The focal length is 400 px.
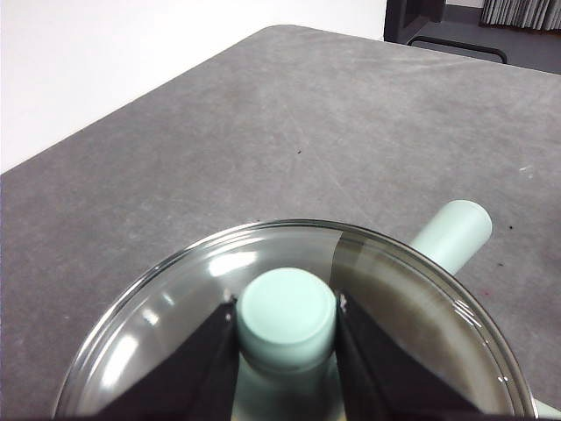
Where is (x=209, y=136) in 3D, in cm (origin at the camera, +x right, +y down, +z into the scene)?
(-10.2, -9.8, 52.1)

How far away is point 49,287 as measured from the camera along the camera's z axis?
0.35 m

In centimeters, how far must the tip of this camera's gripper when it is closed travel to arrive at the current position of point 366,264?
6.4

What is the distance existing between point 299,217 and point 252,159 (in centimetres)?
11.5

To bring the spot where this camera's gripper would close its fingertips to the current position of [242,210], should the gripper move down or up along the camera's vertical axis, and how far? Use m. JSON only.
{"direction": "up", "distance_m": 0.030}

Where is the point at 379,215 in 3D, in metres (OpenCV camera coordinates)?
(0.093, 0.004, 0.403)

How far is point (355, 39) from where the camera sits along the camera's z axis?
28.88 inches

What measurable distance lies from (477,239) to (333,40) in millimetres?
603

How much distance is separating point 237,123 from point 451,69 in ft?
1.16

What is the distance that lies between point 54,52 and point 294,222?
454 millimetres

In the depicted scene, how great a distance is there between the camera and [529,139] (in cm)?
48.7

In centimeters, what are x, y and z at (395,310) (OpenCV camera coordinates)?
(4.6, 4.2, 16.7)

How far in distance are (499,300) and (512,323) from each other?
2.1cm

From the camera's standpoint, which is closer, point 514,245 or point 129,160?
point 514,245

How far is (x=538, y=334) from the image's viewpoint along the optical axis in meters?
0.31

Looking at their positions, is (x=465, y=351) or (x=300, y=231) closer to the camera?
(x=465, y=351)

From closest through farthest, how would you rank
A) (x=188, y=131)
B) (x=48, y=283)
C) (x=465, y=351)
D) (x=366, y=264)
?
1. (x=465, y=351)
2. (x=366, y=264)
3. (x=48, y=283)
4. (x=188, y=131)

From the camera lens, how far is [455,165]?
1.499 ft

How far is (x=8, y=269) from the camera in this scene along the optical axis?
37.0cm

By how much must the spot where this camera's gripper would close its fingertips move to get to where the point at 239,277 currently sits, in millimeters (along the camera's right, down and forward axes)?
(-22, 1, 57)

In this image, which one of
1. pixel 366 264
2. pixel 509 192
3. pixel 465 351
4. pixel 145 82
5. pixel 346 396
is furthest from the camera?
pixel 145 82

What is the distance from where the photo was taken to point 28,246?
1.283 feet

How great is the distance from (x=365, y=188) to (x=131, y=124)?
334 mm

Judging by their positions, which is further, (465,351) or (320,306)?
(465,351)

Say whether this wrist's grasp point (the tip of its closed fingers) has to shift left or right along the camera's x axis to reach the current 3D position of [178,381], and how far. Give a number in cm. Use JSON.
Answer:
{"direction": "left", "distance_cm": 2.2}

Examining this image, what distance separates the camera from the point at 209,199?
1.414 ft

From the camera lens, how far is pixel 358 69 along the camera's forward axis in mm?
645
